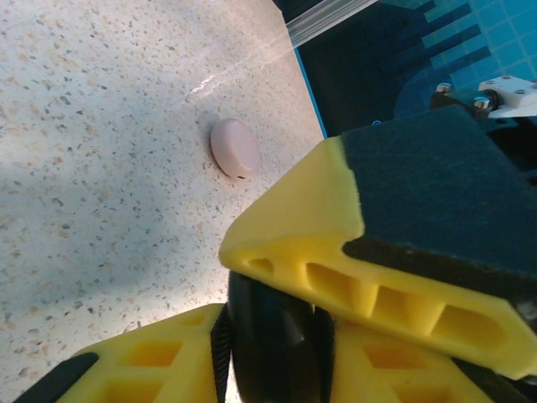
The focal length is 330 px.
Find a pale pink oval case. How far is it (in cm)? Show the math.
Pixel: (233, 148)
Opposite edges: (226, 118), (242, 178)
Apparent size = sqrt((242 - 226)^2 + (178 - 118)^2) = 62 px
Actual size: about 4.8 cm
Distance = focal length * actual size / apparent size = 330 * 4.8 / 62 = 25.5 cm
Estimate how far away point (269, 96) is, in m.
0.41
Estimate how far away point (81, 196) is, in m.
0.14
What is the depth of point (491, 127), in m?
0.09
